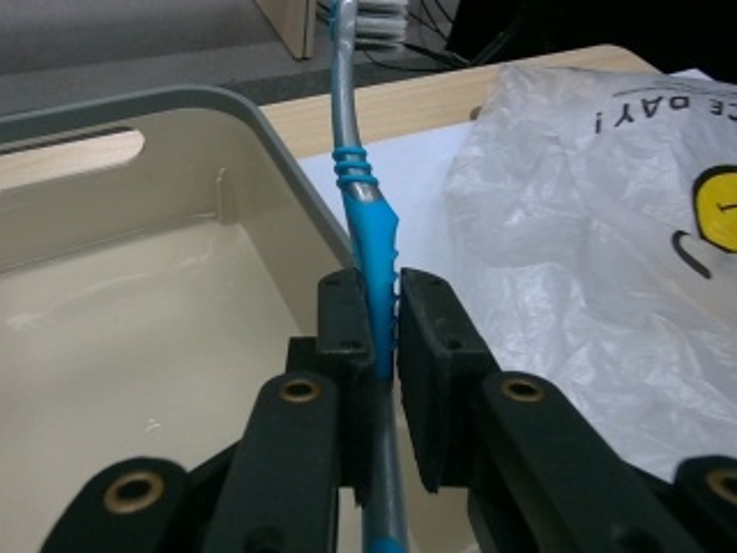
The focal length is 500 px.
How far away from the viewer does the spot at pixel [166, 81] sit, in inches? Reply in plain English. I'd say 61.6 inches.
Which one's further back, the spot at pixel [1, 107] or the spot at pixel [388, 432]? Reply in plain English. The spot at pixel [1, 107] is more distant.
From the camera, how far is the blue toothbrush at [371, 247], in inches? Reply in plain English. Estimated at 3.6 inches.
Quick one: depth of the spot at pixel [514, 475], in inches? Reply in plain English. Depth: 2.4 inches.
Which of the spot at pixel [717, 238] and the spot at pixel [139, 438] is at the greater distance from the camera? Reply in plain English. The spot at pixel [717, 238] is deeper.
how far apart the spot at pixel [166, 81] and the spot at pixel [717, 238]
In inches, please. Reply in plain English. About 64.4 inches, straight-line.
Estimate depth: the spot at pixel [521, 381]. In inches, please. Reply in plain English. The spot at pixel [521, 381] sits about 2.9 inches away.
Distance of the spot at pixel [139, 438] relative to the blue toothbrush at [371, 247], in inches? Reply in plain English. Around 7.4 inches.
